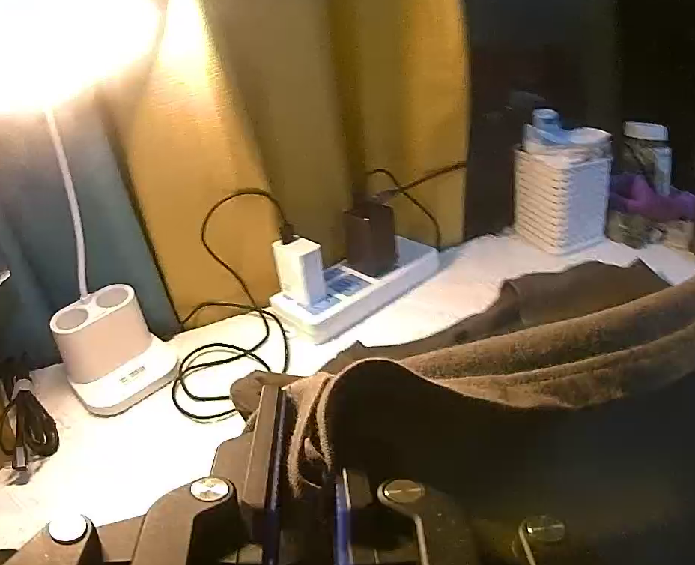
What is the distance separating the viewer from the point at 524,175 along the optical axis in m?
0.513

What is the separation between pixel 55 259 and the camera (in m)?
0.353

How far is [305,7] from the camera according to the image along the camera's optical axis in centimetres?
36.1

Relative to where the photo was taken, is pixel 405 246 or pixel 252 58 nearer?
pixel 252 58

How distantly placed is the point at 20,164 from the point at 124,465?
251 mm

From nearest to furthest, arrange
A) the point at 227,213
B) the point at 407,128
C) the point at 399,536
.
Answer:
the point at 399,536 → the point at 227,213 → the point at 407,128

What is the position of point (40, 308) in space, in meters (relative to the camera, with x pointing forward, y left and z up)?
(0.362, 0.285, -0.024)

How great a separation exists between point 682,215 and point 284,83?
54.3 cm

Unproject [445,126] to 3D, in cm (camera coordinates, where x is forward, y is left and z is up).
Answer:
(44.4, -10.1, 15.7)

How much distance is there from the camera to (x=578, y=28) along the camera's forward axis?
48.6 cm

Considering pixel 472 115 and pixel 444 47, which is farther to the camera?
pixel 472 115

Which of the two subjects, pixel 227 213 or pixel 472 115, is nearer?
pixel 227 213

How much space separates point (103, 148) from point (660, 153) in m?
0.660

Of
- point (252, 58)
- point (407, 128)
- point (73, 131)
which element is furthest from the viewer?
point (407, 128)

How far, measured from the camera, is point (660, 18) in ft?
1.688

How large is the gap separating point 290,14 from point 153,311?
311 mm

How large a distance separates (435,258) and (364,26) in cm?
25.4

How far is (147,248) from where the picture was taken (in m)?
0.398

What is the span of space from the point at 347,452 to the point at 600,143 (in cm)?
49.0

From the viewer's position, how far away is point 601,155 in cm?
46.0

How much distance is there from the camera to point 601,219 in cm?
50.7

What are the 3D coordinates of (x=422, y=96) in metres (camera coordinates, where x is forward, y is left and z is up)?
(0.428, -0.077, 0.183)

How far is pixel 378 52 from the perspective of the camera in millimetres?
408
